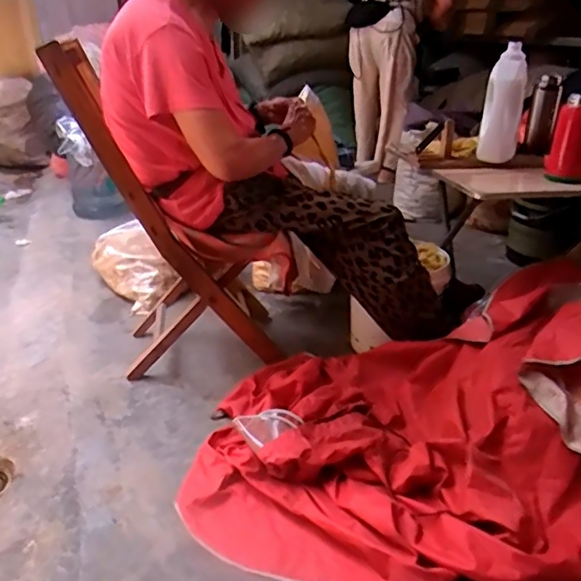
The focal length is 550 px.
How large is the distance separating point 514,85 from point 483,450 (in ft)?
2.541

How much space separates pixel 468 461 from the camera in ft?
3.148

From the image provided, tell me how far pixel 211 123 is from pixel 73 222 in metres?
1.629

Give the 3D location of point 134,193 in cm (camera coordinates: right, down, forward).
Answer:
(-32.7, -20.4, 116.1)

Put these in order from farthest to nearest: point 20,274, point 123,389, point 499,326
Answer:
1. point 20,274
2. point 123,389
3. point 499,326

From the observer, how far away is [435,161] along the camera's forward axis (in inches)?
50.65

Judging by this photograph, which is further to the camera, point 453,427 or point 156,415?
point 156,415

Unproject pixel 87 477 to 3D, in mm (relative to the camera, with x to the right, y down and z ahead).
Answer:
(-393, 361, 1067)

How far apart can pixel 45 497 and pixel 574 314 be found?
105.7cm

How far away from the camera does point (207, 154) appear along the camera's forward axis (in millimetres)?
1088

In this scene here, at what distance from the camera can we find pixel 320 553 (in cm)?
90.6

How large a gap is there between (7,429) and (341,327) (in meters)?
0.894

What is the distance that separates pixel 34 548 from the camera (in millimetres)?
941

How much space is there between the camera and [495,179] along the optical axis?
126.2 centimetres

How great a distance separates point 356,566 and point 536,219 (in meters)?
1.300

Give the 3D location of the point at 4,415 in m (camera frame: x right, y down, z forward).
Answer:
(-0.676, 0.296, 1.306)

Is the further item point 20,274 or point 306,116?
point 20,274

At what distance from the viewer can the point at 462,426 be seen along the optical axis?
104.8cm

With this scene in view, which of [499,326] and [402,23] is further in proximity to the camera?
[402,23]

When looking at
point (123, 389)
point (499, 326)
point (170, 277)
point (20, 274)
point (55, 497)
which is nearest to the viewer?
point (55, 497)

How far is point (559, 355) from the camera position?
3.471 ft

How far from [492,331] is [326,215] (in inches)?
16.35

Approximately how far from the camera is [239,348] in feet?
4.555
